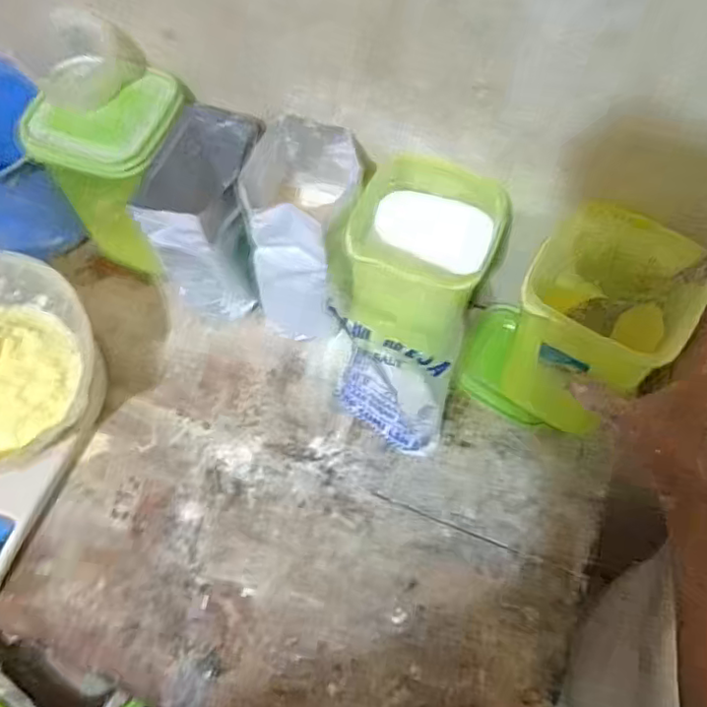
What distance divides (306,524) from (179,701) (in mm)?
145

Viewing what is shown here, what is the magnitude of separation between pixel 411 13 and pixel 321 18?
6.0 cm

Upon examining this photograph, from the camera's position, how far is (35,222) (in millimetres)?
518

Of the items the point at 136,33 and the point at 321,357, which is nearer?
the point at 136,33

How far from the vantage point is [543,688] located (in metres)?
0.43

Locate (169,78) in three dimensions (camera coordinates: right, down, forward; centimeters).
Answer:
(-13.7, -20.6, 46.2)

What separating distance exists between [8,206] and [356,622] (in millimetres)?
420

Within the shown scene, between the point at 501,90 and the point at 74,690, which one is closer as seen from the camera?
the point at 501,90

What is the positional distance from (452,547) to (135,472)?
0.26 meters

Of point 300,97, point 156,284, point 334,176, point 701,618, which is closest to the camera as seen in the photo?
point 701,618

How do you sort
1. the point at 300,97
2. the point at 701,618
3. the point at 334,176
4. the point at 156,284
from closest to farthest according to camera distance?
the point at 701,618, the point at 300,97, the point at 334,176, the point at 156,284

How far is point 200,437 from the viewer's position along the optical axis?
503 millimetres

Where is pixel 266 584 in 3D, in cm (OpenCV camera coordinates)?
(-6.4, 17.0, 45.6)

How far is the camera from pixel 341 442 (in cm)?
50.4

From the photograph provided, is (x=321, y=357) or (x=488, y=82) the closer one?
(x=488, y=82)

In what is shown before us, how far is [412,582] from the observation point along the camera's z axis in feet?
1.51

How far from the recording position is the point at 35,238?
0.53 meters

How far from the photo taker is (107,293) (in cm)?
56.1

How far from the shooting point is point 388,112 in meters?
0.42

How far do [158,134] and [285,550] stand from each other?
32.1 cm

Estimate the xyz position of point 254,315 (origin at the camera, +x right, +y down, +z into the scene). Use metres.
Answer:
(-0.087, -0.033, 0.546)

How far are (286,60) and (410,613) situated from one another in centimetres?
39.8

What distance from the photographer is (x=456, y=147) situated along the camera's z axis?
1.368ft
